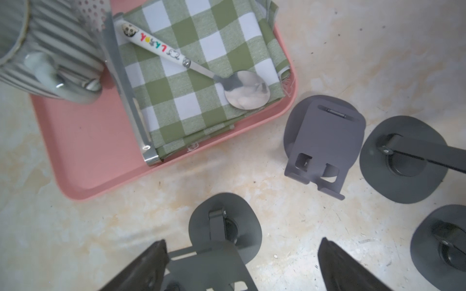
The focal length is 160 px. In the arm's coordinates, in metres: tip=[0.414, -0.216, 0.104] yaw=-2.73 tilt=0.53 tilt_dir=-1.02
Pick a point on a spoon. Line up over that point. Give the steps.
Spoon: at (246, 89)
Going straight down, the gripper lands at: (245, 206)
Offset right in the picture ≈ 0.004 m
Offset up in the picture ≈ 0.117 m
Picture right, in the arm's axes = (cos(yaw), sin(yaw)) = (cos(-2.73), sin(-2.73)) = (-0.916, -0.400)
Picture up, in the arm's axes = (-sin(yaw), cos(yaw)) = (0.400, -0.916)
Move = offset right * picture right + offset up * picture up = 0.004 * (-0.916, -0.400) + 0.117 * (0.400, -0.916) = (0.043, -0.109) m
New position = tip + move = (0.414, -0.216) + (0.043, -0.109) = (0.457, -0.325) m
Length of the move = sqrt(0.043^2 + (-0.109)^2) = 0.117 m
Lined up before the move (within 0.02 m)? 0.117 >= 0.02, so no
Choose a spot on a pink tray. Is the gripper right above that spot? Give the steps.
Pink tray: at (93, 149)
Going straight down, the gripper lands at: (245, 206)
Offset right in the picture ≈ -0.189 m
Offset up in the picture ≈ 0.062 m
Picture right, in the arm's axes = (cos(yaw), sin(yaw)) = (cos(-2.73), sin(-2.73)) = (-0.916, -0.400)
Picture up, in the arm's axes = (-sin(yaw), cos(yaw)) = (0.400, -0.916)
Move = offset right * picture right + offset up * picture up = -0.189 * (-0.916, -0.400) + 0.062 * (0.400, -0.916) = (0.198, 0.019) m
New position = tip + move = (0.414, -0.216) + (0.198, 0.019) = (0.612, -0.197) m
Length of the move = sqrt(0.198^2 + 0.019^2) = 0.199 m
Lined up (within 0.02 m)? 0.199 >= 0.02, so no
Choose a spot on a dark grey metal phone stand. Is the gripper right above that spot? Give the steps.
Dark grey metal phone stand: at (326, 124)
Going straight down, the gripper lands at: (245, 206)
Offset right in the picture ≈ 0.082 m
Offset up in the picture ≈ 0.081 m
Picture right, in the arm's axes = (cos(yaw), sin(yaw)) = (cos(-2.73), sin(-2.73)) = (-0.916, -0.400)
Picture up, in the arm's axes = (-sin(yaw), cos(yaw)) = (0.400, -0.916)
Move = offset right * picture right + offset up * picture up = 0.082 * (-0.916, -0.400) + 0.081 * (0.400, -0.916) = (-0.043, -0.107) m
New position = tip + move = (0.414, -0.216) + (-0.043, -0.107) = (0.371, -0.323) m
Length of the move = sqrt((-0.043)^2 + (-0.107)^2) = 0.115 m
Lined up (within 0.02 m)? 0.115 >= 0.02, so no
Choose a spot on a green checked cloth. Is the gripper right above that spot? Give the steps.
Green checked cloth: at (220, 32)
Going straight down, the gripper lands at: (245, 206)
Offset right in the picture ≈ -0.024 m
Offset up in the picture ≈ 0.177 m
Picture right, in the arm's axes = (cos(yaw), sin(yaw)) = (cos(-2.73), sin(-2.73)) = (-0.916, -0.400)
Picture up, in the arm's axes = (-sin(yaw), cos(yaw)) = (0.400, -0.916)
Move = offset right * picture right + offset up * picture up = -0.024 * (-0.916, -0.400) + 0.177 * (0.400, -0.916) = (0.093, -0.153) m
New position = tip + move = (0.414, -0.216) + (0.093, -0.153) = (0.507, -0.369) m
Length of the move = sqrt(0.093^2 + (-0.153)^2) = 0.179 m
Lined up (within 0.02 m)? 0.179 >= 0.02, so no
